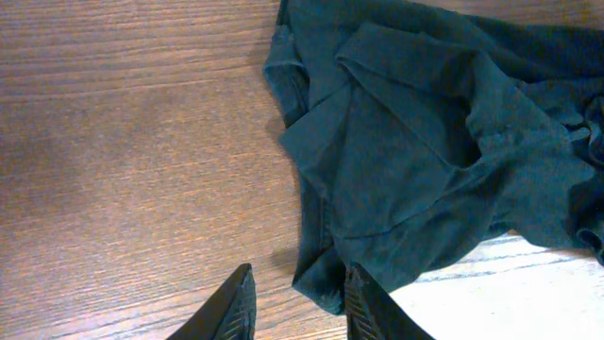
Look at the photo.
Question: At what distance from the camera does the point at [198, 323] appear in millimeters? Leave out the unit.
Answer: 61

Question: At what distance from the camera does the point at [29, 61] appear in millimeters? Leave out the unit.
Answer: 194

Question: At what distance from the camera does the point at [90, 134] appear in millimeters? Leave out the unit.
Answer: 195

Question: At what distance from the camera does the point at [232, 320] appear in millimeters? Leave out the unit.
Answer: 67

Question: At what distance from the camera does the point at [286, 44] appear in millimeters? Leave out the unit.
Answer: 206

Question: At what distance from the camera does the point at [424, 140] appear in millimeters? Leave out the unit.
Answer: 201

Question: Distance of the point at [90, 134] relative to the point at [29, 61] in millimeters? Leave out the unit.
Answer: 60

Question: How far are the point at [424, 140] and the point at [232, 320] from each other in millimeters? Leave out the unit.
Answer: 173

